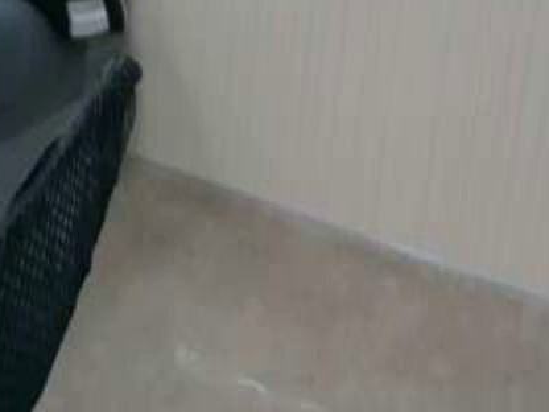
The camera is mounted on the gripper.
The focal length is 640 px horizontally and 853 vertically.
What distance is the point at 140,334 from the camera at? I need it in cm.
96.7 cm.
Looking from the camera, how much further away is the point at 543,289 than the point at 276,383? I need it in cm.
22.1 cm.
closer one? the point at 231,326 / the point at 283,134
The point at 231,326.
